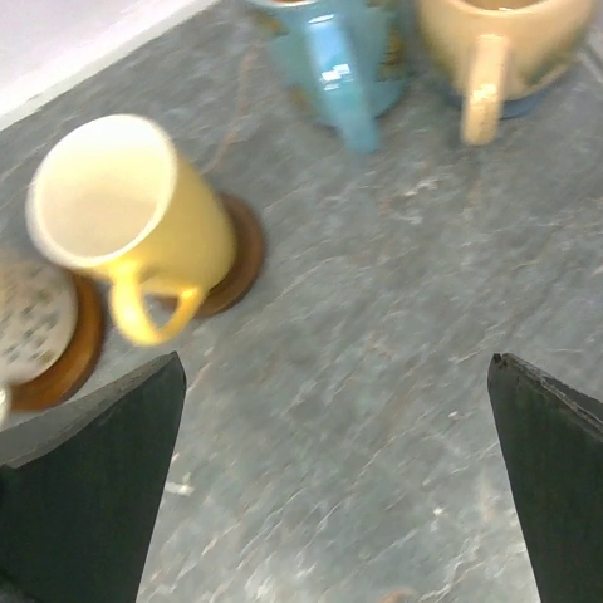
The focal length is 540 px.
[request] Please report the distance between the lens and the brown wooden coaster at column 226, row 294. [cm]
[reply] 35.0 centimetres.
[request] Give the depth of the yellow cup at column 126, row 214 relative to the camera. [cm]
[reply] 28.4 centimetres.
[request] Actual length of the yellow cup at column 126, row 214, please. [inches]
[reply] 4.4 inches.
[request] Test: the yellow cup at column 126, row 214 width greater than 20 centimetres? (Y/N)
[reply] N.
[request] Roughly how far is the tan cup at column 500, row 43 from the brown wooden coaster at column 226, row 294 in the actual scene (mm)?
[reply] 212 millimetres.
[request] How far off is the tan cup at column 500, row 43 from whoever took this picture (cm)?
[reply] 26.6 centimetres.
